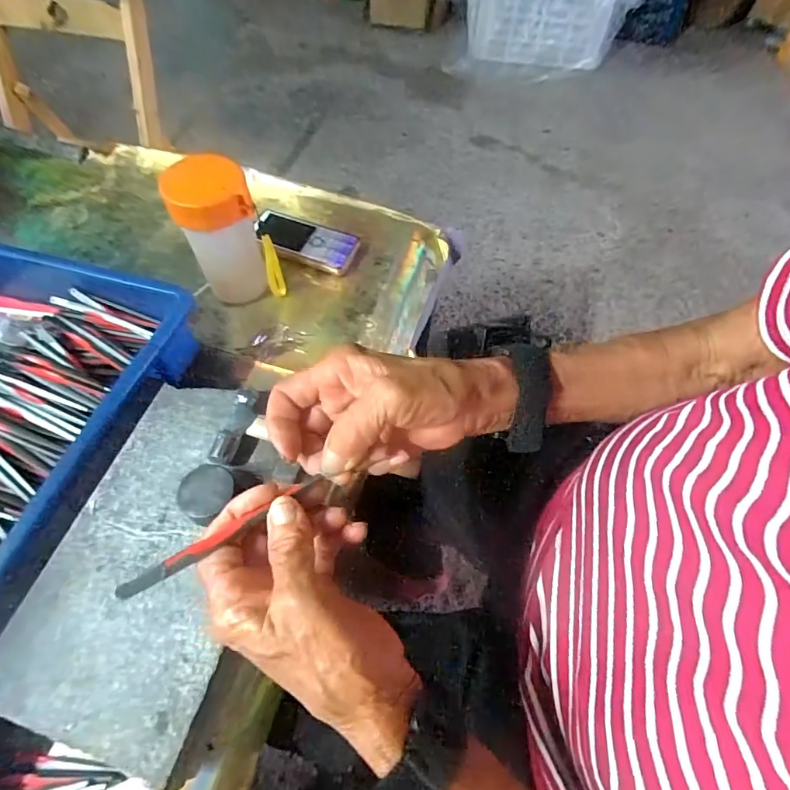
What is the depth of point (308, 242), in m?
0.532
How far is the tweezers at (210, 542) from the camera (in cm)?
22.8
